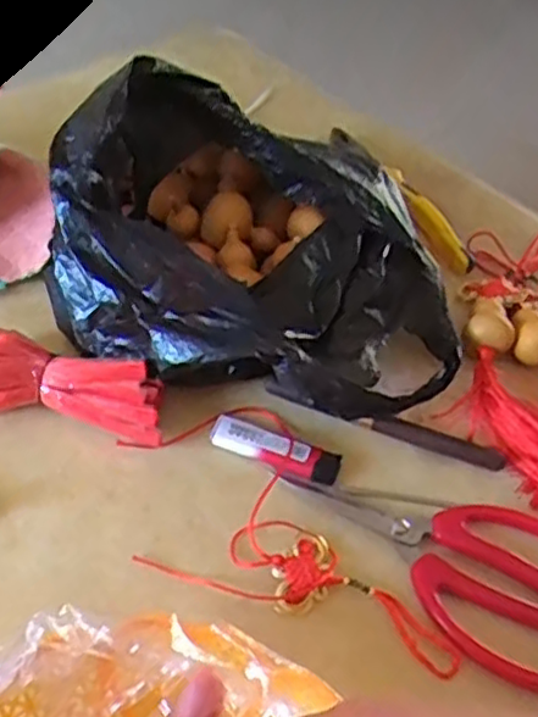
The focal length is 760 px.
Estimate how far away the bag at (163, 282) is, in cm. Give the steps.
Endpoints: (45, 282), (443, 282)
Real size ≈ 25.8 cm
Size in pixels = 443 − 45 = 398 px
Distance from the camera = focal length × real size ÷ size in pixels = 760 × 25.8 ÷ 398 = 49.3 cm
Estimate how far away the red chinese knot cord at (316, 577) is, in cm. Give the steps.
Endpoints: (134, 556), (454, 675)
Real size ≈ 18.9 cm
Size in pixels = √((454 − 134)² + (675 − 556)²) = 341 px
Distance from the camera = focal length × real size ÷ size in pixels = 760 × 18.9 ÷ 341 = 42.1 cm
